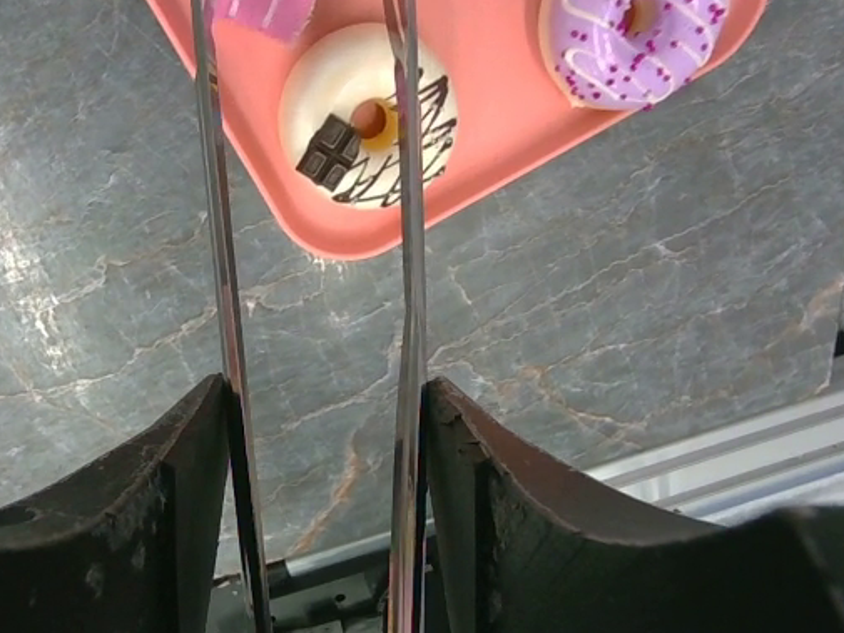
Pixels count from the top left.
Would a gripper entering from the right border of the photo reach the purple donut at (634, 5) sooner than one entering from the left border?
Yes
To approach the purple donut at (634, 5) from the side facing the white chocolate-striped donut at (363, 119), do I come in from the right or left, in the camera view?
Left
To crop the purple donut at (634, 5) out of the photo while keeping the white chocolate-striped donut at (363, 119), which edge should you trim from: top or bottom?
Top
